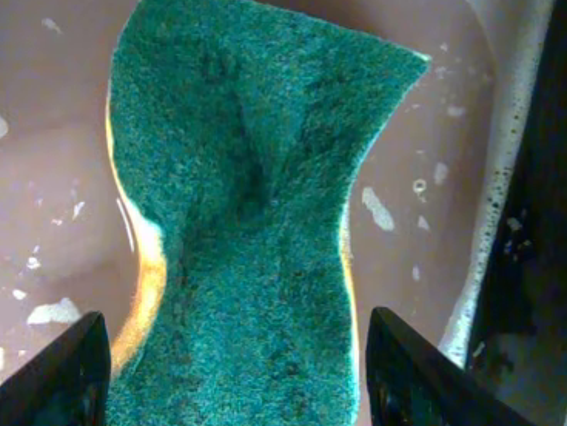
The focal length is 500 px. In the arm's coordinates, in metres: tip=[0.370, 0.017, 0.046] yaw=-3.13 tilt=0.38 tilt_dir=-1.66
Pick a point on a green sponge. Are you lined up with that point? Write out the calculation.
Green sponge: at (259, 91)
Spot straight below the gripper: (234, 299)
Error right in the picture ≈ 0.005 m
Error up in the picture ≈ 0.048 m
Picture right, in the arm's axes = (cos(yaw), sin(yaw)) = (cos(-3.13), sin(-3.13)) = (-1.000, -0.012)
Picture up, in the arm's axes = (-sin(yaw), cos(yaw)) = (0.012, -1.000)
Move = error right × picture right + error up × picture up = 0.005 × (-1.000, -0.012) + 0.048 × (0.012, -1.000) = (-0.004, -0.048) m
Goal = tip + move = (0.370, 0.017) + (-0.004, -0.048) = (0.366, -0.031) m
Distance to move = √((-0.004)² + (-0.048)²) = 0.048 m
Lined up (within 0.02 m)? 0.048 ≥ 0.02, so no
